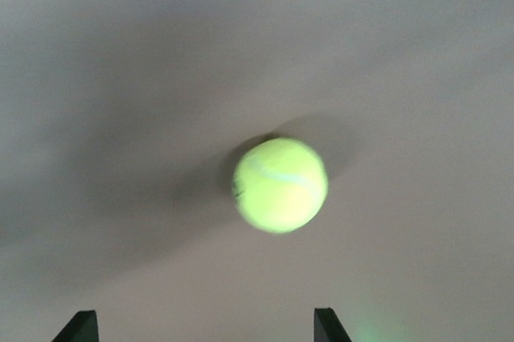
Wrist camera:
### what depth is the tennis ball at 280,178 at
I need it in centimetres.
about 25.2 centimetres

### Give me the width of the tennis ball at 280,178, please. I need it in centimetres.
about 7.0 centimetres

